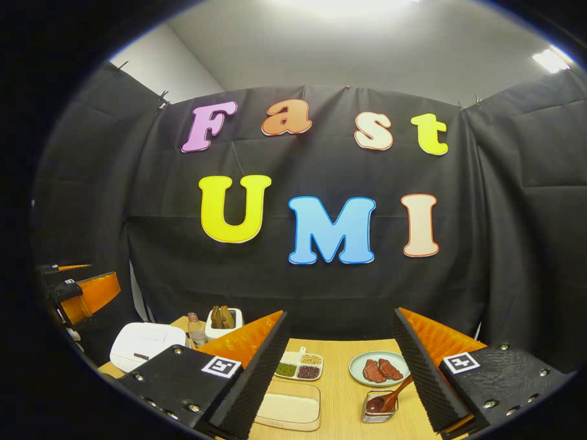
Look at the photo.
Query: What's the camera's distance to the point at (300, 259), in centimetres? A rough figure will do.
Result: Looks like 84 cm.
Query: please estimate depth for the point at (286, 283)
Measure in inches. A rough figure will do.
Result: Depth: 33 in.
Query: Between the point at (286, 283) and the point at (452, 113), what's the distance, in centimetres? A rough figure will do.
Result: Somewhere around 141 cm.
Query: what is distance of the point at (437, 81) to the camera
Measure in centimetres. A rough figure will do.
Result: 100 cm or so.
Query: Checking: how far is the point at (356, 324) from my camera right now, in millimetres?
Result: It's 776 mm away.
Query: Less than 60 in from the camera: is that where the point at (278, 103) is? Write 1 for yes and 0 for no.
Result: 1
